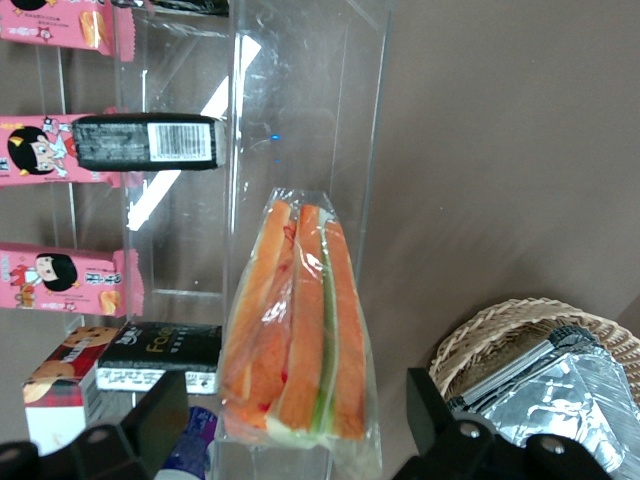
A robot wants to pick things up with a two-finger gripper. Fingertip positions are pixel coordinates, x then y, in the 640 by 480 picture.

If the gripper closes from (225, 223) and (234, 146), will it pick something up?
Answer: No

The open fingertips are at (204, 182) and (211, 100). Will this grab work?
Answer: Yes

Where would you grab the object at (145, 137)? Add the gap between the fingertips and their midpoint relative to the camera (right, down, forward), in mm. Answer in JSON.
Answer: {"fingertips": [[161, 95], [171, 184]], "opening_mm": 52, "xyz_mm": [-95, -60, 230]}

